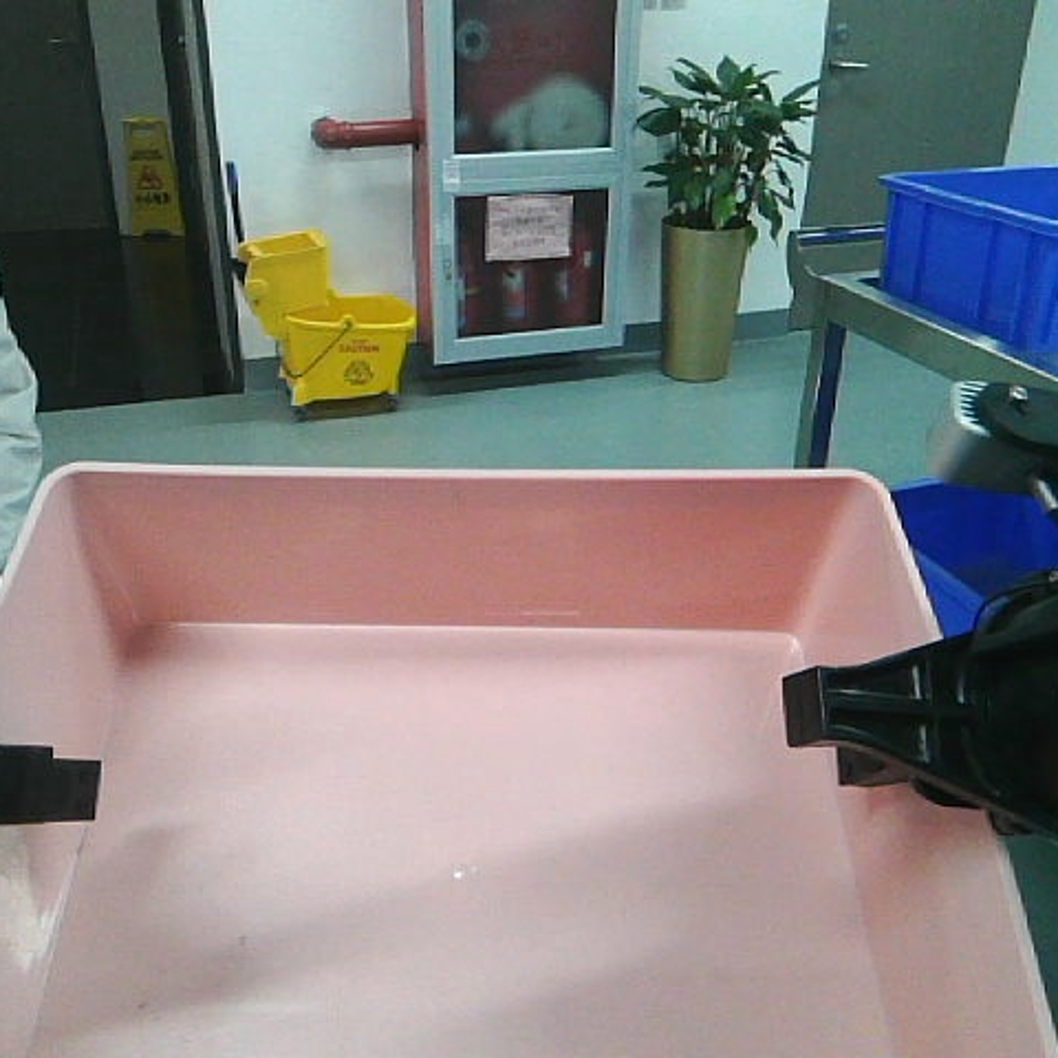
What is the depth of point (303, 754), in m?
0.446
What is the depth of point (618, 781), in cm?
44.1
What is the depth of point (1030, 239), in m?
1.340
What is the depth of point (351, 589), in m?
0.467
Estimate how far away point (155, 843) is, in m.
0.424
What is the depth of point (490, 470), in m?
0.417
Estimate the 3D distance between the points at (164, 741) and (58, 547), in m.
0.095
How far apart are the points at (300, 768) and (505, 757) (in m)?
0.084
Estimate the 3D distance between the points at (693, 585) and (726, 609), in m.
0.023
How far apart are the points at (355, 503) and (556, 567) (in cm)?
9.0
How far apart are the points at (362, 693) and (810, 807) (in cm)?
19.2
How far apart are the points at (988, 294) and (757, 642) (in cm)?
115.6
